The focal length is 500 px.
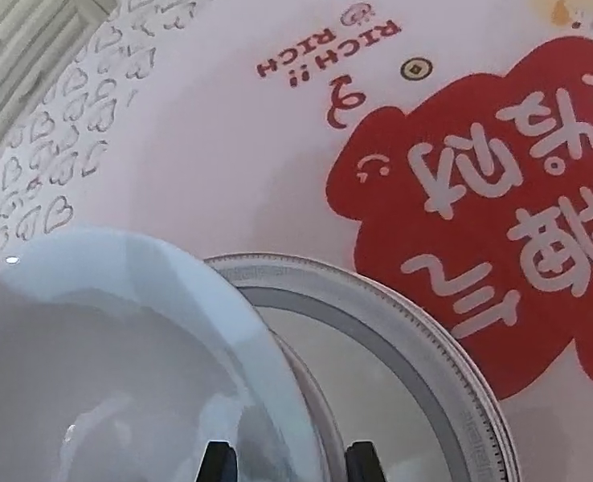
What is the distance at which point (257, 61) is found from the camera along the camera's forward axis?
0.913ft

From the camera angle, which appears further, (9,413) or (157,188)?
(157,188)

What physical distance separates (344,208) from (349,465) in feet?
0.432

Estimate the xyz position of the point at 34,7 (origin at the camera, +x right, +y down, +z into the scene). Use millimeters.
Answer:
(-799, -777, 1286)

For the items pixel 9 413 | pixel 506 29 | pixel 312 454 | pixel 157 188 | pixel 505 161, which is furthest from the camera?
pixel 157 188

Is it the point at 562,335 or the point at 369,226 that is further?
the point at 369,226

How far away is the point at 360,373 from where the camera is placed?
0.158 meters

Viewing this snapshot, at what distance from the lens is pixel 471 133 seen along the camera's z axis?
207 mm

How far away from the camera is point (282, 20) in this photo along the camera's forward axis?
0.285 metres

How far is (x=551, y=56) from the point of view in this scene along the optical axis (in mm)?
206

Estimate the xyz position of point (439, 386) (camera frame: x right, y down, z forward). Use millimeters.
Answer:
(42, 41, 135)

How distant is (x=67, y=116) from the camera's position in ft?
3.566

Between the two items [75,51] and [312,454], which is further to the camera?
[75,51]

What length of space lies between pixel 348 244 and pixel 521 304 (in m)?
0.076

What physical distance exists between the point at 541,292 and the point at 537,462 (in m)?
0.062

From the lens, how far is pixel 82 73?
1141 mm

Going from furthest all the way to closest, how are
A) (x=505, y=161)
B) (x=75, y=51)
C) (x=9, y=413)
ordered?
(x=75, y=51) → (x=505, y=161) → (x=9, y=413)

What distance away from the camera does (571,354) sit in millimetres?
157

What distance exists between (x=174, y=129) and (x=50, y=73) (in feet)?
4.760

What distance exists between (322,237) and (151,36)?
103.2 cm

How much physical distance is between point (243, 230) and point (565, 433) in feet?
0.539

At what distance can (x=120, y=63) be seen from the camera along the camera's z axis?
3.519 ft

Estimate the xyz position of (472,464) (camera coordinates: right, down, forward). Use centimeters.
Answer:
(5.1, 6.2, 12.4)
